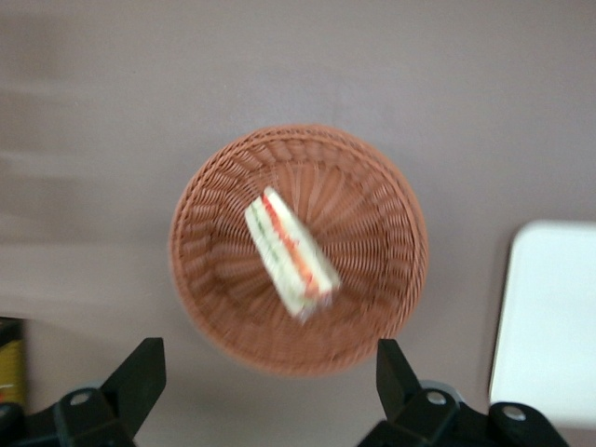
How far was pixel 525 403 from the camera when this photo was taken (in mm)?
493

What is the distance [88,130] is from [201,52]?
6.72 inches

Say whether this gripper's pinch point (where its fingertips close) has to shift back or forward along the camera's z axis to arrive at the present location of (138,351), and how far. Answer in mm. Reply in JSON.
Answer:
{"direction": "back", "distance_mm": 30}

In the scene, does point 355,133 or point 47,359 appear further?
point 47,359

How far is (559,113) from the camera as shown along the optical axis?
1.412 feet

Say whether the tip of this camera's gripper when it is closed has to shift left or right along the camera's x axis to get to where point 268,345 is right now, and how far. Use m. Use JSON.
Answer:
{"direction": "left", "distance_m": 0.028}

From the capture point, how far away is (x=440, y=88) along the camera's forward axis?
42.9 cm

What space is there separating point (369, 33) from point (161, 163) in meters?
0.29

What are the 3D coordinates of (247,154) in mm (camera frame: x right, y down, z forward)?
(-59, -82, 401)

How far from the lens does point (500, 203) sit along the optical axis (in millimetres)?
450

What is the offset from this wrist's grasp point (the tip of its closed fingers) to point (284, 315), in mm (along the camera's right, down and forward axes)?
(-9, 59, 301)

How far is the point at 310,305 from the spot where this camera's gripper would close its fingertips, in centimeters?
18.2

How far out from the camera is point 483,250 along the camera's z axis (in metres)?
0.46

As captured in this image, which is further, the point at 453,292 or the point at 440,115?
the point at 453,292

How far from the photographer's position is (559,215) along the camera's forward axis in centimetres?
45.1

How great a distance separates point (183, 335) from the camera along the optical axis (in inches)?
19.27

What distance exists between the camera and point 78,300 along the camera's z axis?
19.07 inches

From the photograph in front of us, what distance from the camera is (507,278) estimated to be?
1.520ft

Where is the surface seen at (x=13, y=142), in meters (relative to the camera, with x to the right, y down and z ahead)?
(-0.360, -0.107, 0.451)

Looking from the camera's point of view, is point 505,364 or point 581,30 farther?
point 505,364

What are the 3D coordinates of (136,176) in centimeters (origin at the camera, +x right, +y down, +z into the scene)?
(-20.7, -6.6, 45.4)

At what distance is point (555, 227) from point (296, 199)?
32.8cm

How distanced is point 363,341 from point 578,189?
0.33m

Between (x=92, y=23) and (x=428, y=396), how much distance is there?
0.52 m

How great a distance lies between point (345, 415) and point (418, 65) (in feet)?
1.54
